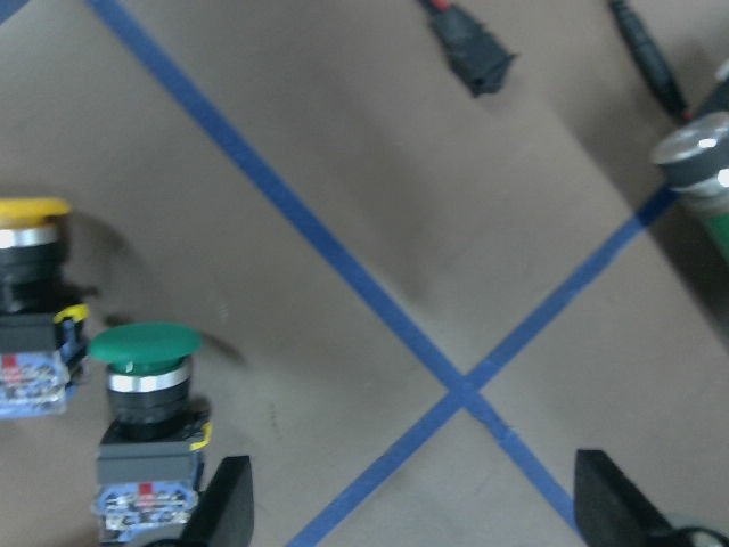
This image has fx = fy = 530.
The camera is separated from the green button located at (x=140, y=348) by 19 centimeters.
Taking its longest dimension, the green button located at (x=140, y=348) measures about 4 centimeters.
